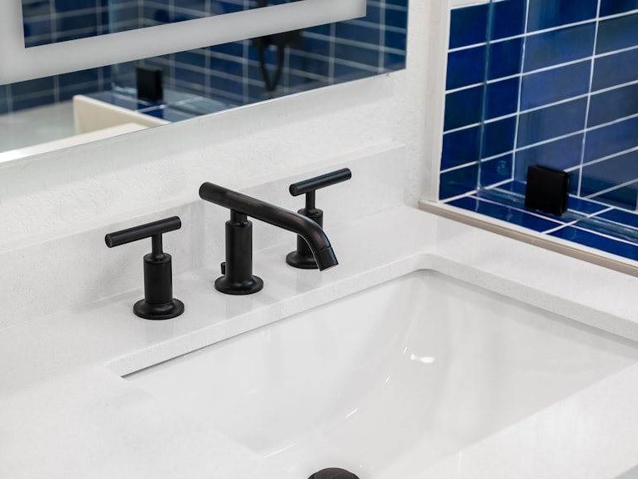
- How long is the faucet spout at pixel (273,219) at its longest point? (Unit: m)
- 0.15 meters
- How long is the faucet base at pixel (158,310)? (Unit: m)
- 0.05 meters
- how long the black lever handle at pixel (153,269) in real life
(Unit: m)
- 0.10 meters
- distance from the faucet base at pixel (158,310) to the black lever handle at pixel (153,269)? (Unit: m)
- 0.05 meters
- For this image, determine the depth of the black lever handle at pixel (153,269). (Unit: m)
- 1.57 meters
